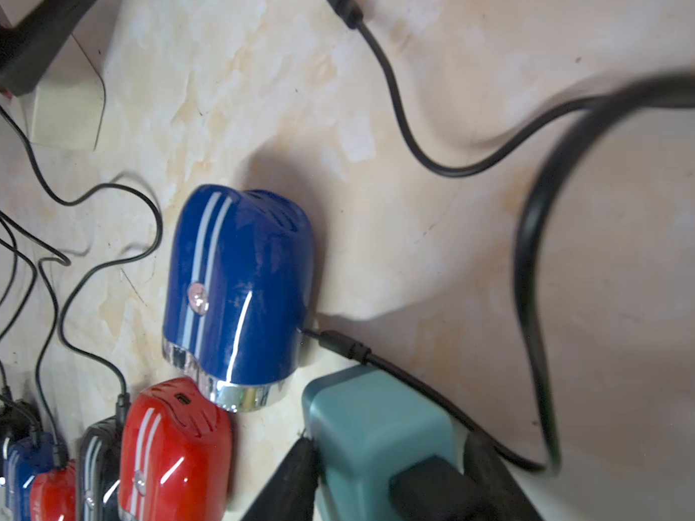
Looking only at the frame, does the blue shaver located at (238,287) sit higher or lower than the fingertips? Higher
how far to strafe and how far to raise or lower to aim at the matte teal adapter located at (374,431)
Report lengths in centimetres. Left by 0.4 cm, up by 1.9 cm
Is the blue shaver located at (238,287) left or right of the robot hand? Left
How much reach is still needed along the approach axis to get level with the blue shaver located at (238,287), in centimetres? 3.0 cm
